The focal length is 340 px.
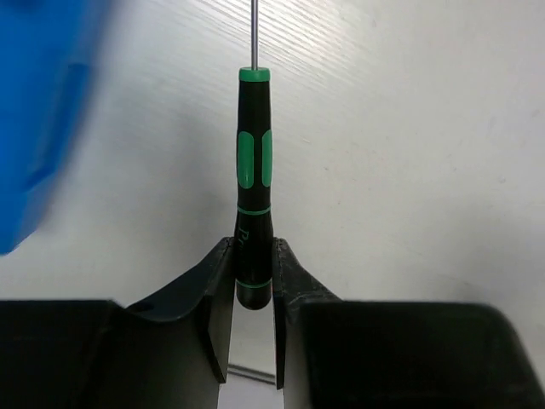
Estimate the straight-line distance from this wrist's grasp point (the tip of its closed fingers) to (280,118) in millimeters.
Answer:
113

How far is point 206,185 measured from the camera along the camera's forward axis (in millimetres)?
241

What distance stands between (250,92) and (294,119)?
0.421 feet

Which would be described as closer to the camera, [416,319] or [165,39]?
[416,319]

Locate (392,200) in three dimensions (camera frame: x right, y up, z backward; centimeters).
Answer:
(10.1, 0.6, -26.5)

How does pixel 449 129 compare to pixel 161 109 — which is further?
pixel 449 129

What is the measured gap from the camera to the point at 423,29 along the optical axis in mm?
219

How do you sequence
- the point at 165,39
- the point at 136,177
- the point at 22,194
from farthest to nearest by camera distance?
the point at 136,177 > the point at 165,39 > the point at 22,194

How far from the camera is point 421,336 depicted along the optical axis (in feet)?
0.105

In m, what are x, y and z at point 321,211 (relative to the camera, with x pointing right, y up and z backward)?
(0.043, -0.003, -0.261)

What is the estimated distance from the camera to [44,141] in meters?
0.206

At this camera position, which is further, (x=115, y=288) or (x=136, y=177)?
(x=115, y=288)

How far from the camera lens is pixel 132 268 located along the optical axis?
0.259 metres

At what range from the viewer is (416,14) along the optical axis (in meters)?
0.215

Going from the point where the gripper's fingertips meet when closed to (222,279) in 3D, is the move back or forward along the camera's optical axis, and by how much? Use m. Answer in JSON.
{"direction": "back", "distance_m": 0.055}

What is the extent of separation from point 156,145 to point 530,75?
272 mm

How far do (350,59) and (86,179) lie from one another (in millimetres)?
196

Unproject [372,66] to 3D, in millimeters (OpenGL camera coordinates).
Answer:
(72, 95, -224)

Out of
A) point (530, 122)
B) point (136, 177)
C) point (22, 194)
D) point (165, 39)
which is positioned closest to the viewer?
point (22, 194)

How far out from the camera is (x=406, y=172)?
0.257 metres

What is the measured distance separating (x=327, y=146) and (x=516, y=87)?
14.6 cm

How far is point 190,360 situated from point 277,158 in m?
0.196

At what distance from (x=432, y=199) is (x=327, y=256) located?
0.317 feet

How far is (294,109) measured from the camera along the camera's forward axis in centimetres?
22.8

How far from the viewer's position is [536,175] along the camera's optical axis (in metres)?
0.274

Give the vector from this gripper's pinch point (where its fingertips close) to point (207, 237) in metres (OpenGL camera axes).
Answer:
(-0.040, -0.006, -0.108)

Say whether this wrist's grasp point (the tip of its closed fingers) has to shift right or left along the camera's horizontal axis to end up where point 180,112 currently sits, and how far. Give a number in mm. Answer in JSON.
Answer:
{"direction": "left", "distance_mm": 51}
